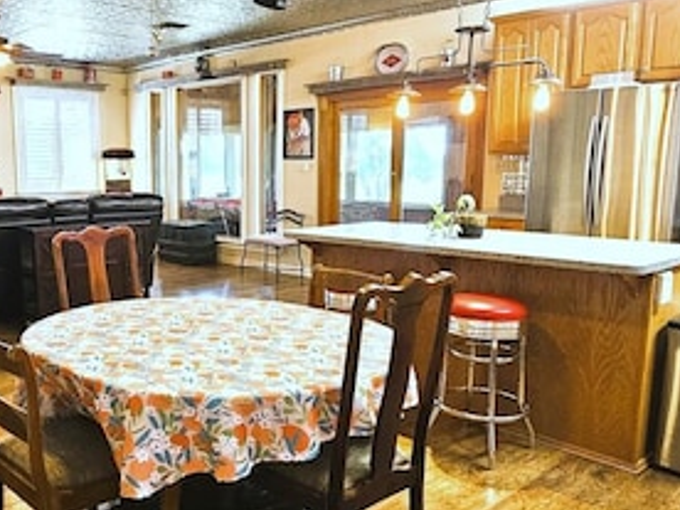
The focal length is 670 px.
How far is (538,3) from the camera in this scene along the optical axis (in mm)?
5729

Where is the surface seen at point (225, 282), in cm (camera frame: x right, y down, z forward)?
(-124, 28, 683)

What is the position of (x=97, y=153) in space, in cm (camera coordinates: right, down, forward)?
(-343, -142, 883)

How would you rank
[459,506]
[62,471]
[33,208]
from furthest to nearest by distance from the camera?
1. [33,208]
2. [459,506]
3. [62,471]

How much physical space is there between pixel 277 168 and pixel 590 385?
16.1 feet

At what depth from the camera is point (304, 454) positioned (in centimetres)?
172

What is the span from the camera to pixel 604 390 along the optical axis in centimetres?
317

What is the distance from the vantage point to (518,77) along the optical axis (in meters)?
5.37

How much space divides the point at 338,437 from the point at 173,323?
783mm

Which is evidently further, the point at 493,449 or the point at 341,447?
the point at 493,449

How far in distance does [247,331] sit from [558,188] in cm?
331

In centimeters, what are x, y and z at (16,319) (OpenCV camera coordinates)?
(-261, 51, 495)

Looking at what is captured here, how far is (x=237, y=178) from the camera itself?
26.4ft

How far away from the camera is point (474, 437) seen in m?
3.38

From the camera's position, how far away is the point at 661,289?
10.1 feet

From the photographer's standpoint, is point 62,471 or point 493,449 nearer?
point 62,471

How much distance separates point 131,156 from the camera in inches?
325

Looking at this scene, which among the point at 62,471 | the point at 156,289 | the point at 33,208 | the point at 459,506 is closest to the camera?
the point at 62,471

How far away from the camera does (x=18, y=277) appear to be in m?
4.83

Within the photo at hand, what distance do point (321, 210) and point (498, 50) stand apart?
2.41 metres

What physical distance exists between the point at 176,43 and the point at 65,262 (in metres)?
5.57

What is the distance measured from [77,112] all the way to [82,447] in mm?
7828

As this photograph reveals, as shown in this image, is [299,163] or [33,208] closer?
[33,208]
